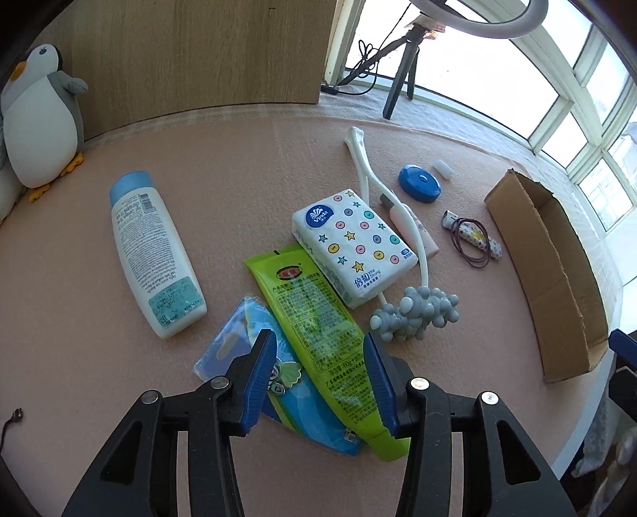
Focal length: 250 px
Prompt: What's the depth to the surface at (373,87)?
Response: 40.6 centimetres

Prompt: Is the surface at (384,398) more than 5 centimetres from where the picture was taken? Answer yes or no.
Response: yes

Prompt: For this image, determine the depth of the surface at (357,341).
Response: 14.2 centimetres

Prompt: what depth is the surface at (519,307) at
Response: 20.1 centimetres

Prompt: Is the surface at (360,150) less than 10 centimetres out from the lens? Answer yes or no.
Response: no

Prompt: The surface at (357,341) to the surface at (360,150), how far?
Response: 18.5 centimetres

